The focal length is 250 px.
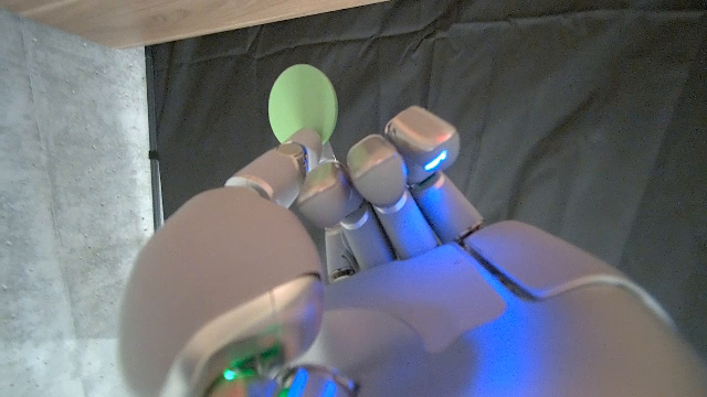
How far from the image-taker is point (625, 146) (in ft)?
1.430

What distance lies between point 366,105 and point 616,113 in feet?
1.462

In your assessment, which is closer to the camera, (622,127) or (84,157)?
(622,127)

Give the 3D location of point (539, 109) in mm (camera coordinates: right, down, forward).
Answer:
(357, -163, 458)

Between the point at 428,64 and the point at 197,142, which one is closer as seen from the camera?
the point at 428,64

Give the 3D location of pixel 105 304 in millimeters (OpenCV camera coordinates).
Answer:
(-687, 261, 697)

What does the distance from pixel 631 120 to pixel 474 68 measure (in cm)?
27.5

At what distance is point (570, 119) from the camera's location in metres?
0.450

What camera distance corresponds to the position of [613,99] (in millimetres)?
427

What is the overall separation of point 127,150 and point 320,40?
0.654 m

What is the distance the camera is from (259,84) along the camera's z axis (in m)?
0.586

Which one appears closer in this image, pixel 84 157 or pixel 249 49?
pixel 249 49

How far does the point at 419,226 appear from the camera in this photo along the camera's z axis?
0.304 feet

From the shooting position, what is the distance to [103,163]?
67.7cm

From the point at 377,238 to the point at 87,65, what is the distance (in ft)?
3.079

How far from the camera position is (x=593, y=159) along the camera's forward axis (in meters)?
0.452

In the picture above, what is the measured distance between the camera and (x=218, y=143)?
0.651 metres
